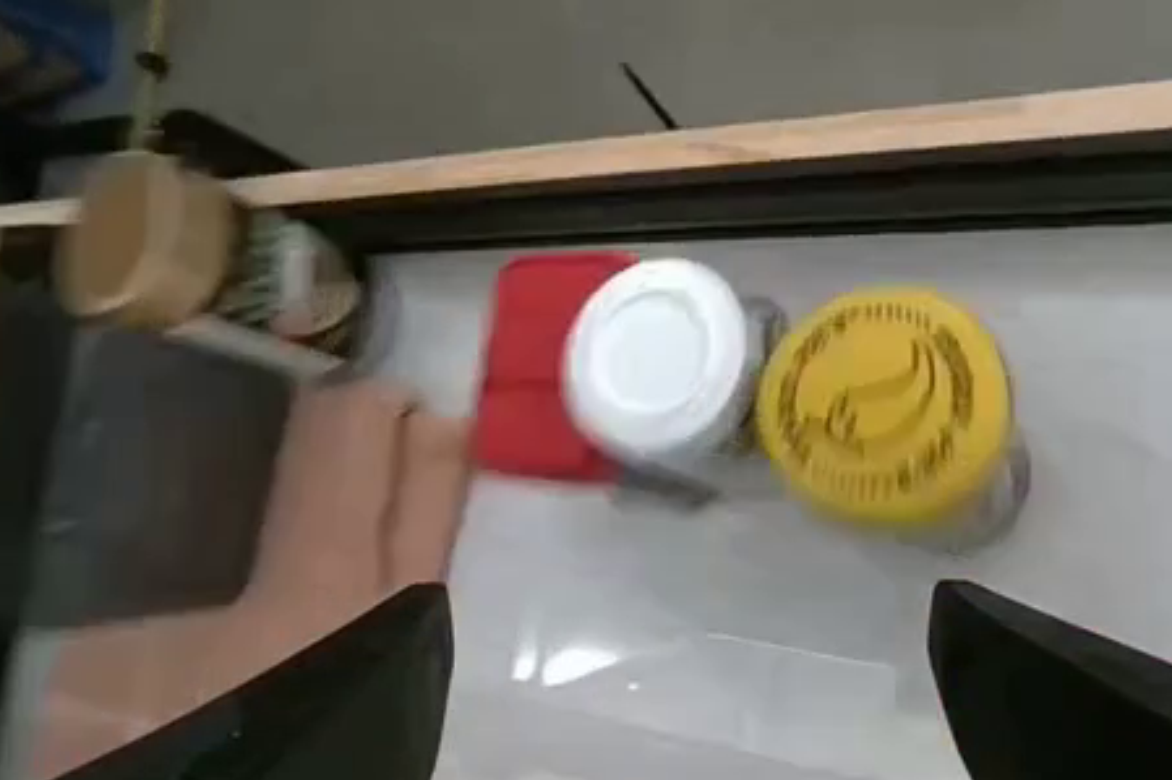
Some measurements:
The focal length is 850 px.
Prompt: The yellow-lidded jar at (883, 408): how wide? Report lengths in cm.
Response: approx. 4.9 cm

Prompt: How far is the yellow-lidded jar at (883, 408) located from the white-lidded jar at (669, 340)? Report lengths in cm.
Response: approx. 5.2 cm

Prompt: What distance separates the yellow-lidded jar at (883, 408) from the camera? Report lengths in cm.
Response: approx. 16.7 cm

